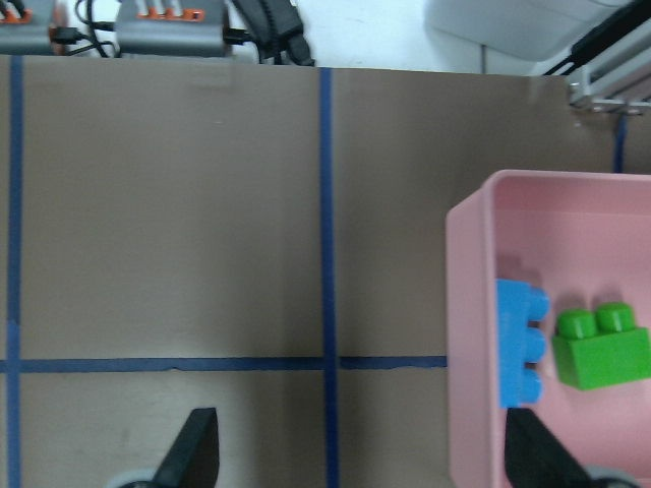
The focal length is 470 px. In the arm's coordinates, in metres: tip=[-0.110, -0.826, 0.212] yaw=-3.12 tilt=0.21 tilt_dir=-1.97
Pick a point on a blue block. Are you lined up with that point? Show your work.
Blue block: pixel (523, 304)
Going straight down, the gripper lands at: (322, 340)
Error right in the image ~ 0.148 m
Error up in the image ~ 0.027 m
Image right, in the arm's axes = (cos(yaw), sin(yaw)) = (cos(-3.12), sin(-3.12)) = (-1.000, -0.022)
Image up, in the arm's axes = (-sin(yaw), cos(yaw)) = (0.022, -1.000)
Move = error right * image right + error up * image up = 0.148 * (-1.000, -0.022) + 0.027 * (0.022, -1.000) = (-0.147, -0.030) m
Target = tip + move = (-0.110, -0.826) + (-0.147, -0.030) = (-0.257, -0.856) m
Distance to move = sqrt((-0.147)**2 + (-0.030)**2) = 0.150 m
Lined up (within 0.02 m)? 0.150 >= 0.02, so no
